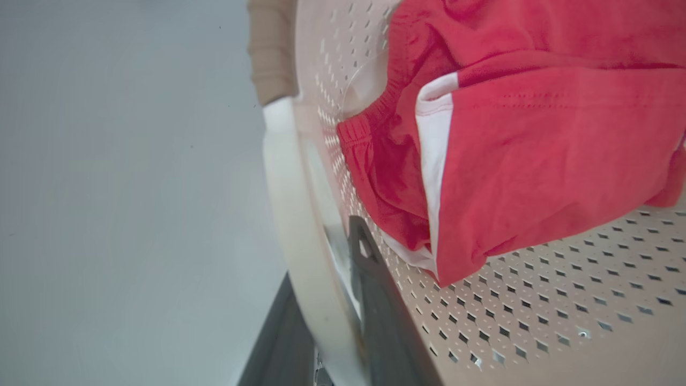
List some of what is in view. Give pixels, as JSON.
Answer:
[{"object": "laundry basket", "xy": [536, 299]}]

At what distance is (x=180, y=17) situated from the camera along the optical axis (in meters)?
0.357

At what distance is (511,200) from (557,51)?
71mm

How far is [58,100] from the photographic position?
378 millimetres

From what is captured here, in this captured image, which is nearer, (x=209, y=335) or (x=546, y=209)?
(x=546, y=209)

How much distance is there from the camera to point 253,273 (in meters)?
0.339

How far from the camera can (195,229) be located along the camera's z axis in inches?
15.49

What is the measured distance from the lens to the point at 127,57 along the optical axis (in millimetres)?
367

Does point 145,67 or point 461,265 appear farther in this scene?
point 145,67

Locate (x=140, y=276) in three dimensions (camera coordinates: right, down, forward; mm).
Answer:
(-303, 137, 383)

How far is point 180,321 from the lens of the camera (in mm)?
365

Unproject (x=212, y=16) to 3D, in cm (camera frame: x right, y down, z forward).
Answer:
(-18.2, -23.6, 35.8)

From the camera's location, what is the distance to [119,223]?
1.311 feet

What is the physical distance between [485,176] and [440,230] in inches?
1.28

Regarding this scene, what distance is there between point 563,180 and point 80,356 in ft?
2.084

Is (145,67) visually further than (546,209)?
Yes

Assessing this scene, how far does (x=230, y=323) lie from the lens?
0.353 meters

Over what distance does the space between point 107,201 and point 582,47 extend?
1.840 ft
